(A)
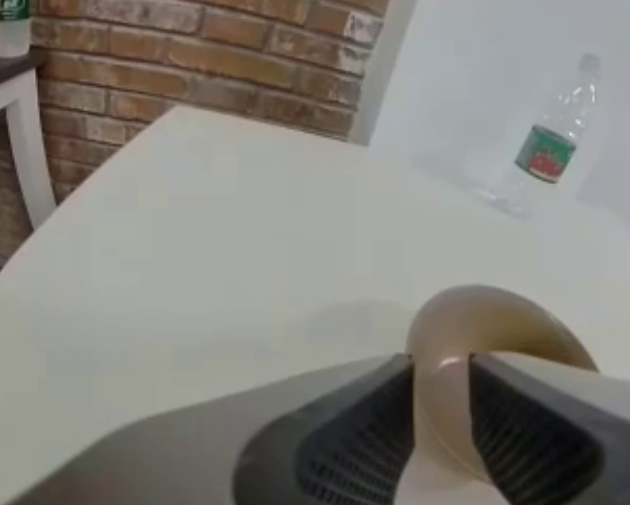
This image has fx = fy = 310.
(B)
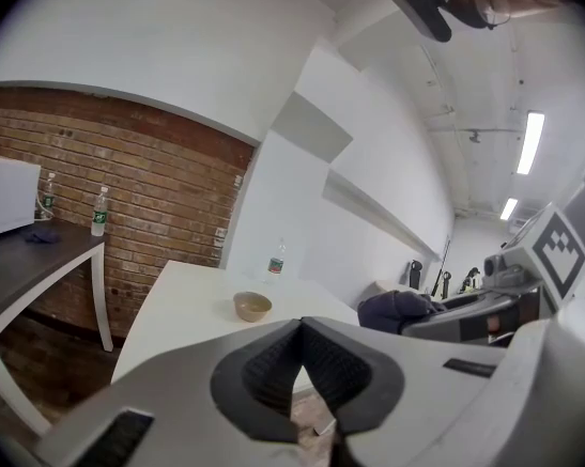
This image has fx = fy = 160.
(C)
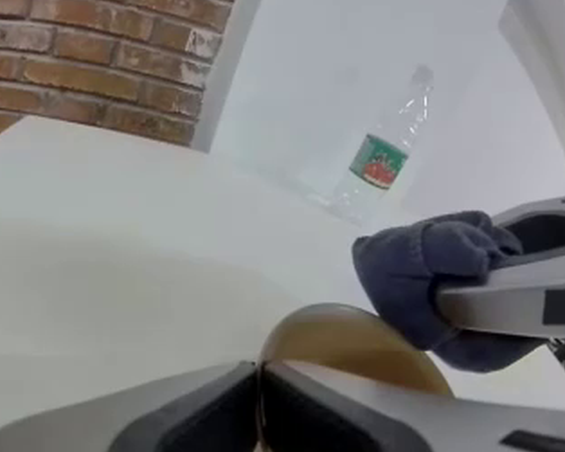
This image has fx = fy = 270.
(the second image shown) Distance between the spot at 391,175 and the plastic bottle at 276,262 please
131.4 cm

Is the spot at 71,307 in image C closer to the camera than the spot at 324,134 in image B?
yep

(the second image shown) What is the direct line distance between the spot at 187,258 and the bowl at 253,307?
54.5 cm

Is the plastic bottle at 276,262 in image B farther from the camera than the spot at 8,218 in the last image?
yep

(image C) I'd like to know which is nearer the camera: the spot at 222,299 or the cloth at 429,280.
the cloth at 429,280

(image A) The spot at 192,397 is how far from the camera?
14.8 cm

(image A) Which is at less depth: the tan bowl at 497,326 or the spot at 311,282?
the tan bowl at 497,326

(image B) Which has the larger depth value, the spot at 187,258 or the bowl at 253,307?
the spot at 187,258

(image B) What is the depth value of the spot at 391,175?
128.6 cm

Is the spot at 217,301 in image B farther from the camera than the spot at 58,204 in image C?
yep

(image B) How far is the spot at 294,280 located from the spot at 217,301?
49.5 cm

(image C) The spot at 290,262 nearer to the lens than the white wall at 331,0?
yep

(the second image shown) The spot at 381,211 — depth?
141.9 cm

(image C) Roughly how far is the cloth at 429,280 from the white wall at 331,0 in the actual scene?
35.4 cm

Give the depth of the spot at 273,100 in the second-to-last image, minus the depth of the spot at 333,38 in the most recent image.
38.6 cm

